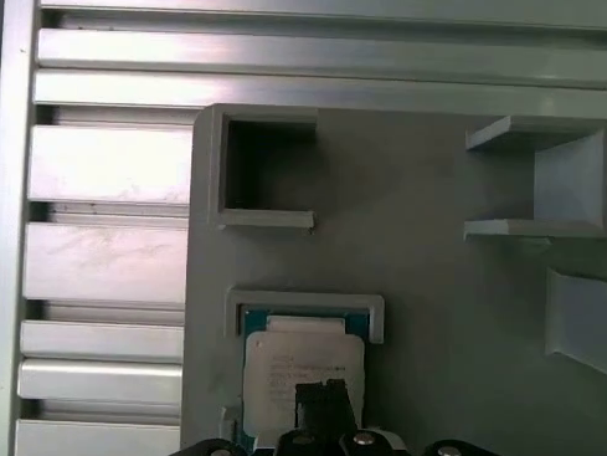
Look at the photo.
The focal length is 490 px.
Question: How far away from the viewer does the spot at (570, 393) sit?
Answer: around 19.6 cm

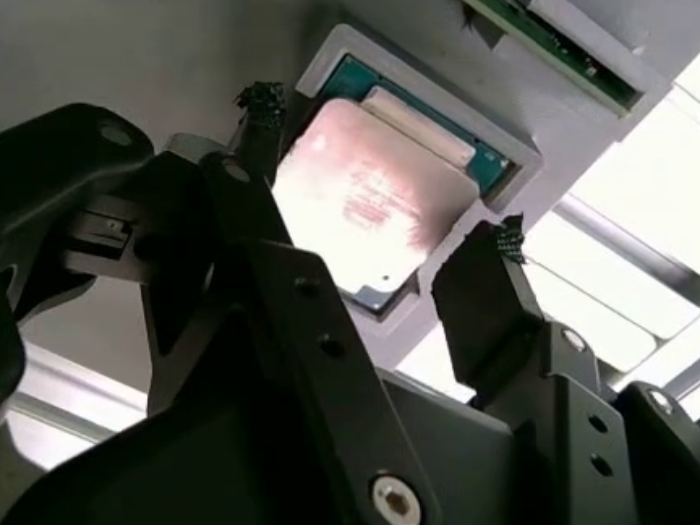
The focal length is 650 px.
Question: How far away from the viewer does the spot at (392, 426) sit?
Answer: around 7.3 cm

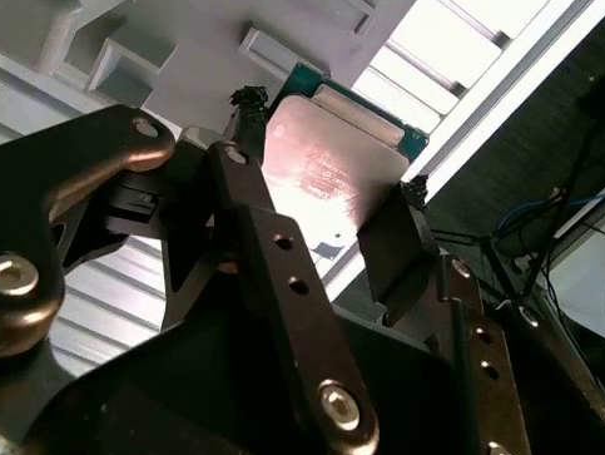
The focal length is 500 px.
Question: How far away from the viewer does the spot at (346, 148) sit?
Answer: around 13.8 cm

